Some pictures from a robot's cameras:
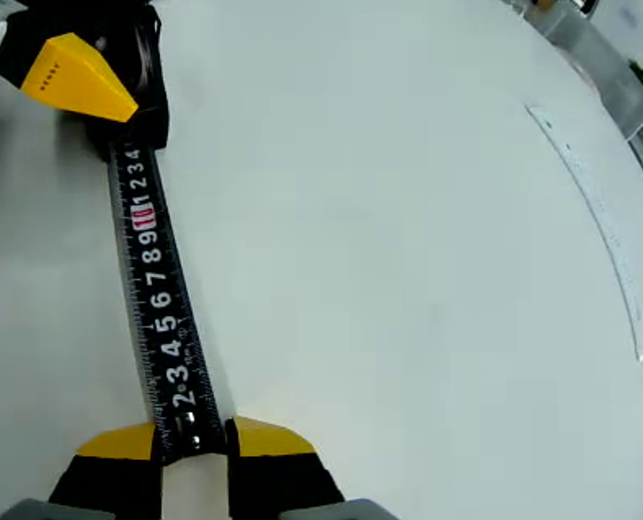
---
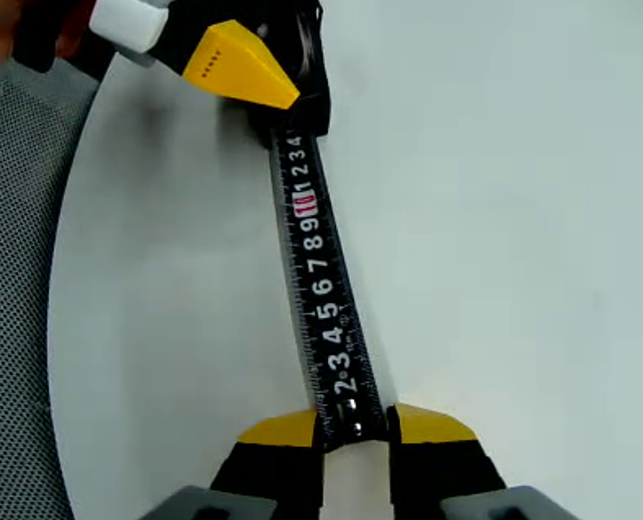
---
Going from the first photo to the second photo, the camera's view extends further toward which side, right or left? left
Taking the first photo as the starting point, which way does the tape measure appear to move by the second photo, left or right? right
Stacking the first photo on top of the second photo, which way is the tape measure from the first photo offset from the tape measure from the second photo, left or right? left
